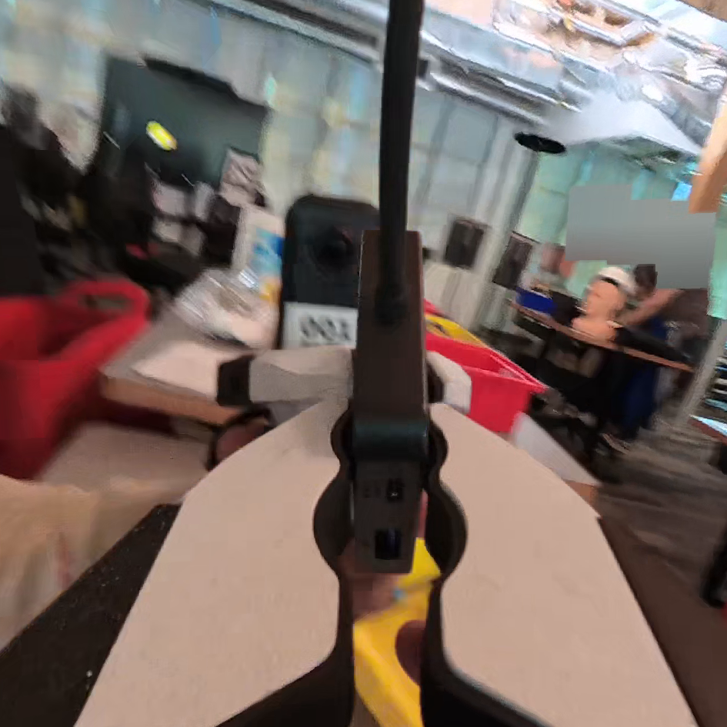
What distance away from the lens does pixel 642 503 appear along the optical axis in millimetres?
3464

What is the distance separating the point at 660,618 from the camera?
0.072 metres

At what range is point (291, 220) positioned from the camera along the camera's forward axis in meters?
0.289

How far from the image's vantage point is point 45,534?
0.326 m

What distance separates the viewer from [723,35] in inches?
151.85
